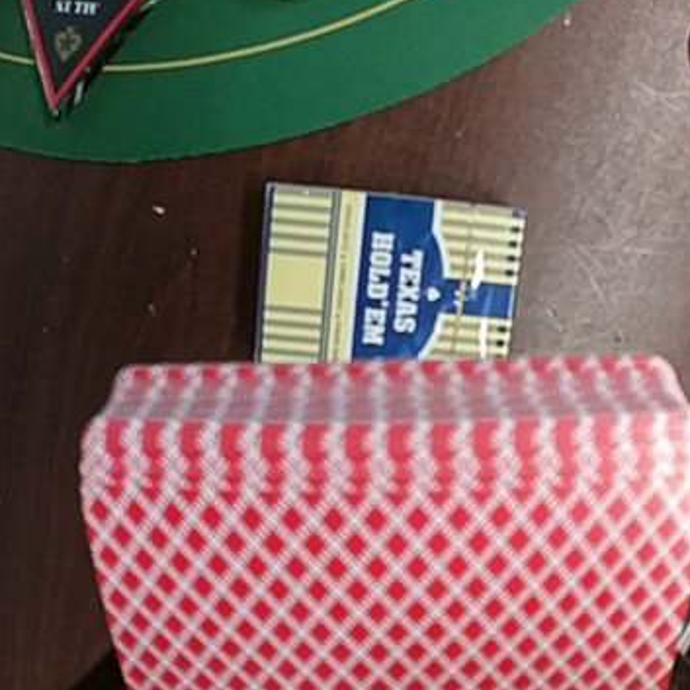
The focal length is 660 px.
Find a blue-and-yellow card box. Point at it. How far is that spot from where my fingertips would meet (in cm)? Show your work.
Where the fingertips would meet: at (395, 645), depth ≈ 9.3 cm
Blue-and-yellow card box: at (374, 276), depth ≈ 22.7 cm
Forward = object depth - fingertip depth = 22.7 - 9.3 = 13.4 cm
Right of the fingertips ≈ -0.6 cm
Down from the fingertips ≈ -6.3 cm
Straight-line distance = √(forward² + right² + down²) = √(13.4² + (-0.6)² + (-6.3)²) = 14.8 cm
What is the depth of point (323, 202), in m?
0.22
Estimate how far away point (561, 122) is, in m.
0.24
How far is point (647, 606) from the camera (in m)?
0.06
